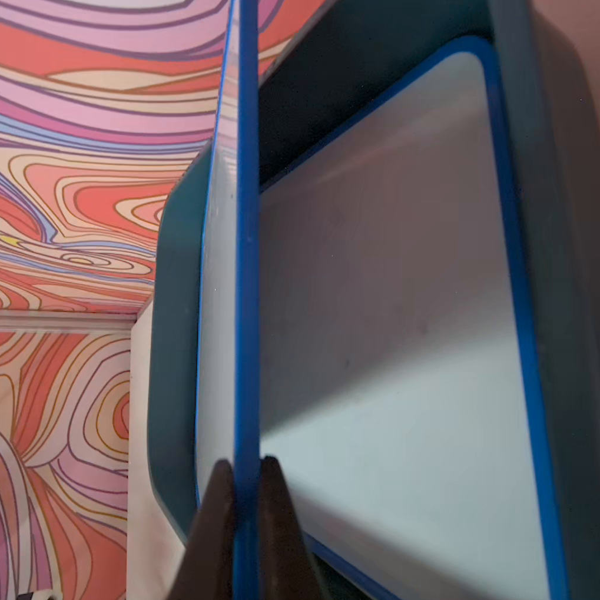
Operator: What lateral and vertical jog brings the TCP onto the line toward the blue-rimmed whiteboard located at (247, 208) (cm)? A rough figure will do.
Robot: 0 cm left, 5 cm up
Operator: How much more forward travel do the fingers need to be level with the blue-rimmed whiteboard located at (247, 208) (cm)? A rough figure will do.
Robot: ~3 cm
